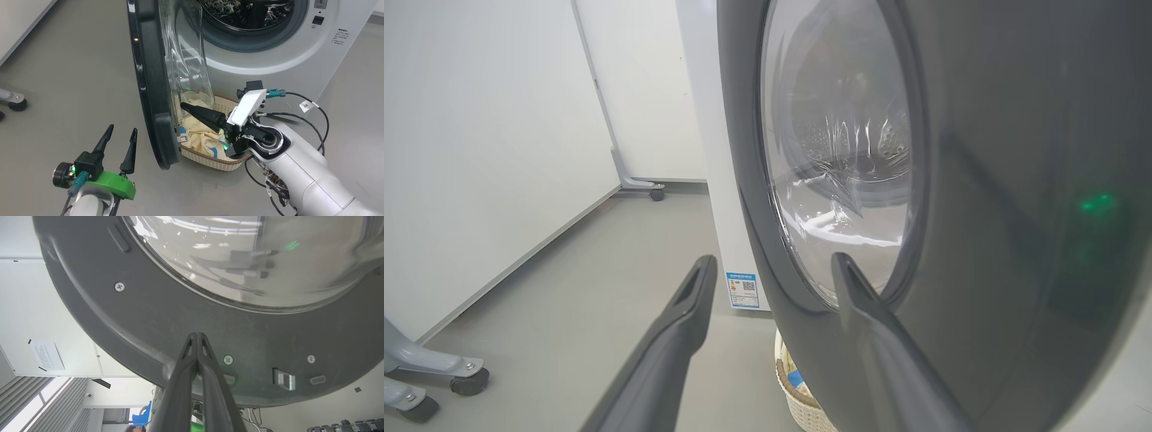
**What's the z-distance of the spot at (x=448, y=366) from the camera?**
Around 597 mm.

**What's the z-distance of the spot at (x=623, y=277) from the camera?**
Around 860 mm.

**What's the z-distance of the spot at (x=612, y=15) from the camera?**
Around 959 mm.

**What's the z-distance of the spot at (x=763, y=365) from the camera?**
Around 593 mm.

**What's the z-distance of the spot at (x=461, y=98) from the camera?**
Around 692 mm.

